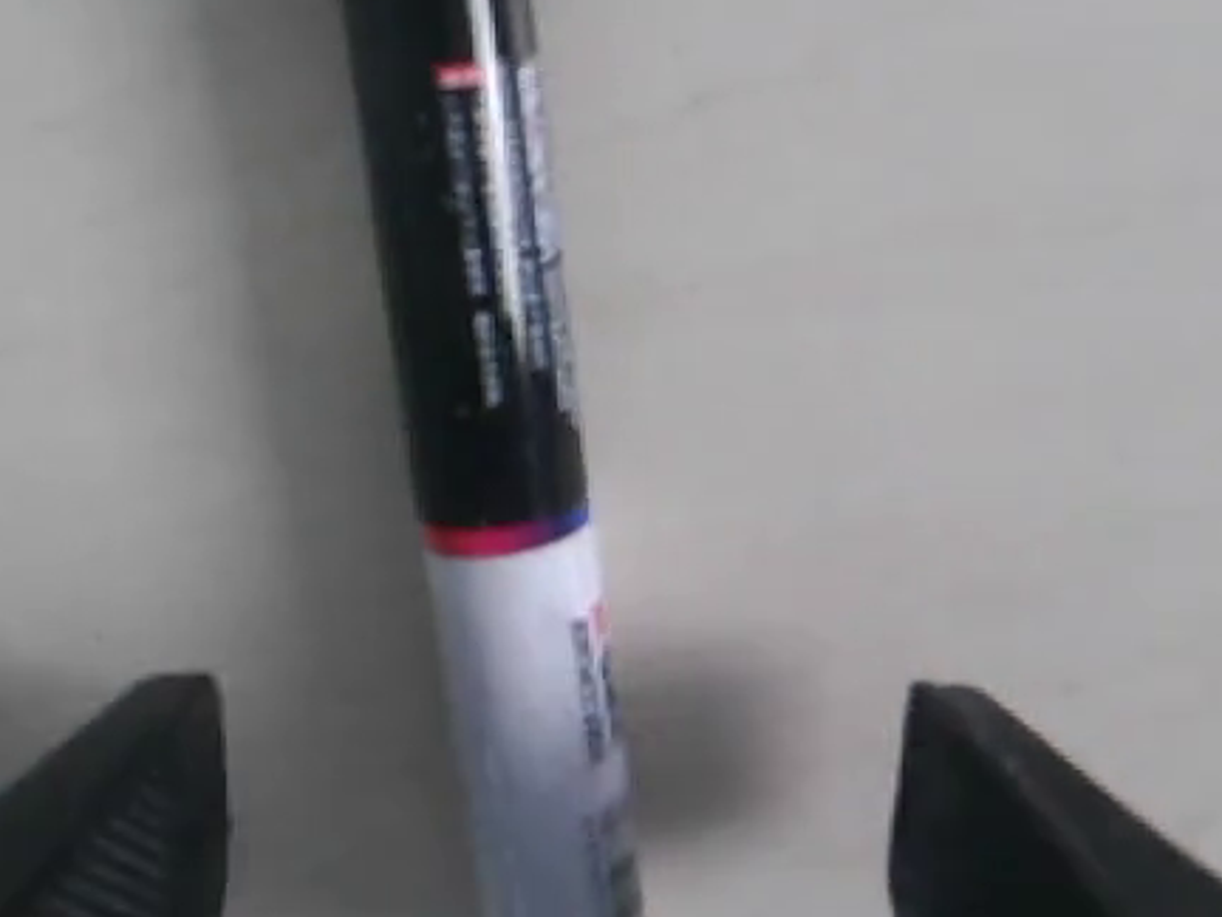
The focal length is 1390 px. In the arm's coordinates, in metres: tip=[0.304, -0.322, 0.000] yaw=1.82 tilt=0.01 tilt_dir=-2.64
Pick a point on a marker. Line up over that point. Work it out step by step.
Marker: pixel (510, 505)
Going straight down, the gripper lands at: (579, 784)
Gap right in the image ≈ -0.006 m
Gap up in the image ≈ 0.026 m
Image right, in the arm's axes = (cos(yaw), sin(yaw)) = (cos(1.82), sin(1.82)) = (-0.247, 0.969)
Image up, in the arm's axes = (-sin(yaw), cos(yaw)) = (-0.969, -0.247)
Move = gap right × image right + gap up × image up = -0.006 × (-0.247, 0.969) + 0.026 × (-0.969, -0.247) = (-0.024, -0.012) m
Goal = tip + move = (0.304, -0.322) + (-0.024, -0.012) = (0.280, -0.334) m
Length of the move = √((-0.024)² + (-0.012)²) = 0.027 m
Lined up before the move (within 0.02 m)? 0.027 ≥ 0.02, so no
